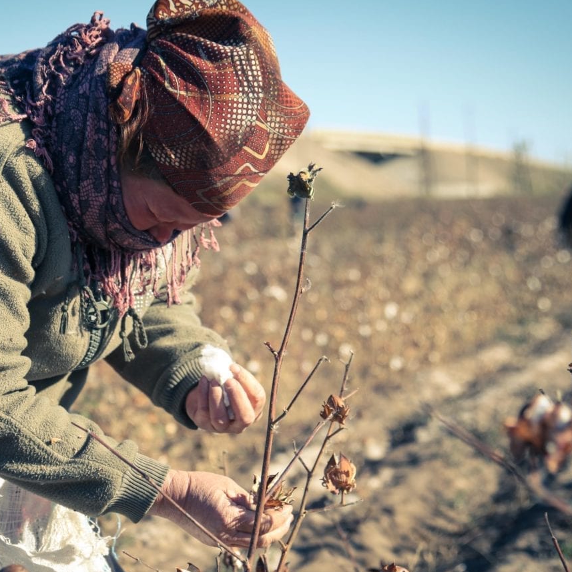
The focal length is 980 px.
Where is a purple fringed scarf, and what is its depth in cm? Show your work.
Location: (86, 155)
Endpoints: (38, 50), (168, 302)
Size in the image = sqrt((168 - 38)^2 + (302 - 50)^2) = 284 px
Real size ≈ 36.5 cm
Distance = focal length * real size / size in the image = 980 * 36.5 / 284 = 126.0 cm
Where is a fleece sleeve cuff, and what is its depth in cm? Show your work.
Location: (180, 390)
Endpoints: (174, 418), (195, 352)
Size in the image = sqrt((195 - 174)^2 + (418 - 352)^2) = 69 px
Real size ≈ 10.8 cm
Distance = focal length * real size / size in the image = 980 * 10.8 / 69 = 153.4 cm
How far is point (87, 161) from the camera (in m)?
1.225
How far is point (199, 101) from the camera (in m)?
1.188
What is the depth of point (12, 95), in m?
1.264
